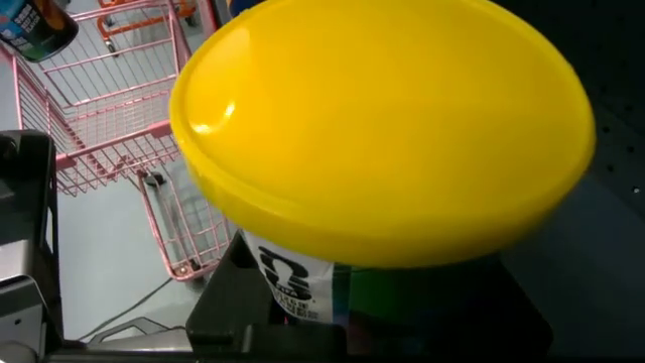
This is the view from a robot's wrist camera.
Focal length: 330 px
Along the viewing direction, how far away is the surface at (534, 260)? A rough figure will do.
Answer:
250 mm
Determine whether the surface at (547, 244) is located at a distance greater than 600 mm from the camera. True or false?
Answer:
False
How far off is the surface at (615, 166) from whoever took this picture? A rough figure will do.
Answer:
281 mm
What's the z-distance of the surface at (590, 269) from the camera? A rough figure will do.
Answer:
246 mm
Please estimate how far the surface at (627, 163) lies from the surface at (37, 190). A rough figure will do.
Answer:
653 mm
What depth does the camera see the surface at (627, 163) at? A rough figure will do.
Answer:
273 mm
